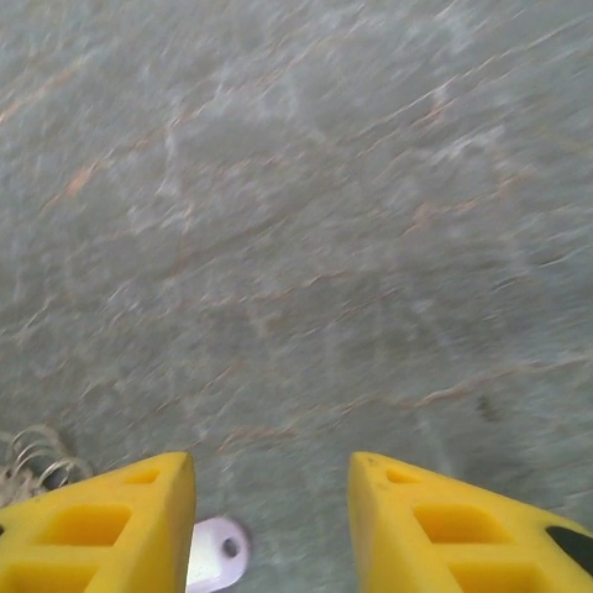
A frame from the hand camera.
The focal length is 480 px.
The gripper-frame move from the fingertips to the pale tag near <214, 550> is 20mm left, 84mm down and 44mm forward.
